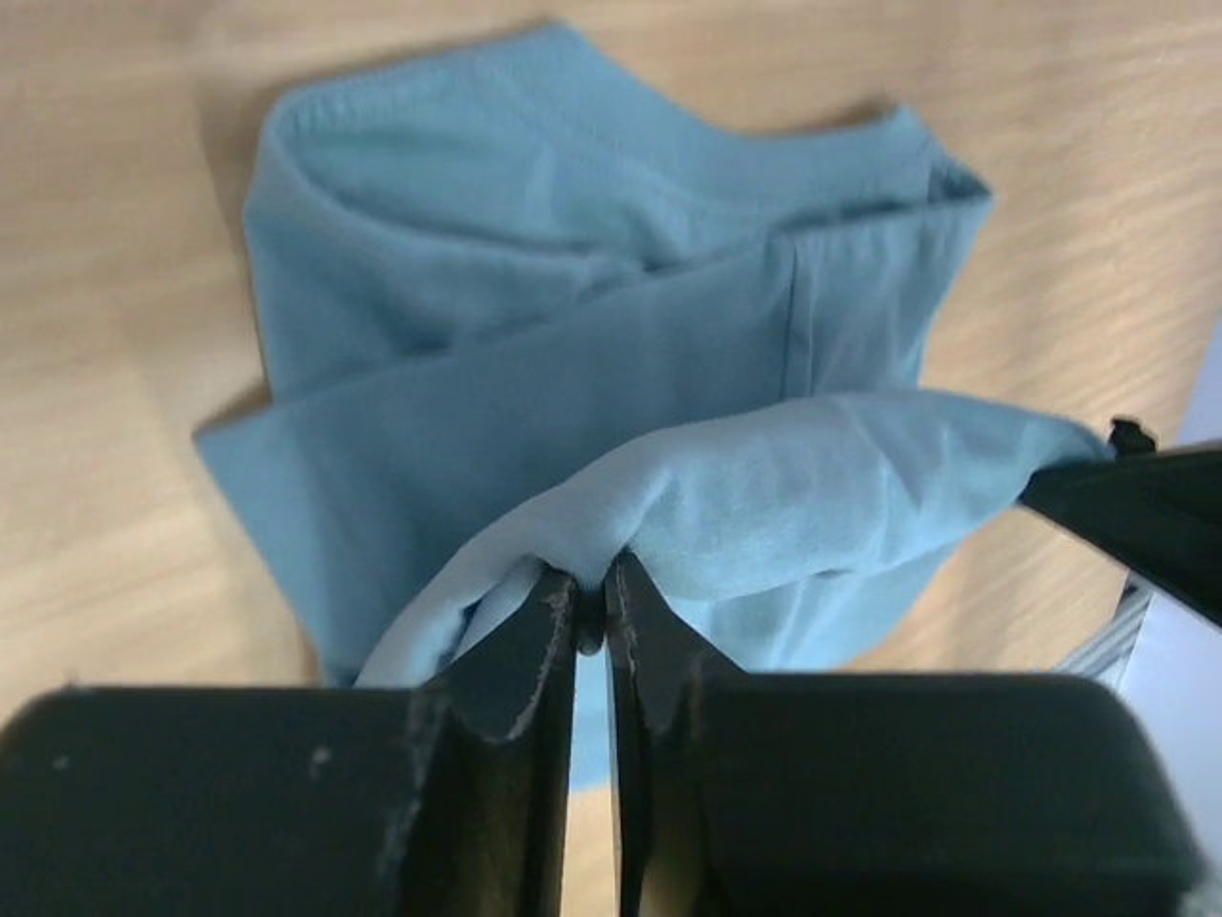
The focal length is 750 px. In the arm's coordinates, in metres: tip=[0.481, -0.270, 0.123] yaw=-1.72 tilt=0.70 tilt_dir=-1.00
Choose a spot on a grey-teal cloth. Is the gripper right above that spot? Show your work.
Grey-teal cloth: at (562, 304)
Where the gripper would land: (427, 410)
Gap right in the picture ≈ 0.047 m
Gap up in the picture ≈ 0.025 m
Picture right, in the arm's axes = (cos(yaw), sin(yaw)) = (cos(-1.72), sin(-1.72)) = (-0.149, -0.989)
Picture up, in the arm's axes = (-sin(yaw), cos(yaw)) = (0.989, -0.149)
Move = gap right · picture right + gap up · picture up = 0.047 · (-0.149, -0.989) + 0.025 · (0.989, -0.149) = (0.018, -0.050) m
New position = tip + move = (0.481, -0.270) + (0.018, -0.050) = (0.499, -0.320) m
Distance to move = √(0.018² + (-0.050)²) = 0.053 m
Lined up (within 0.02 m)? 0.053 ≥ 0.02, so no
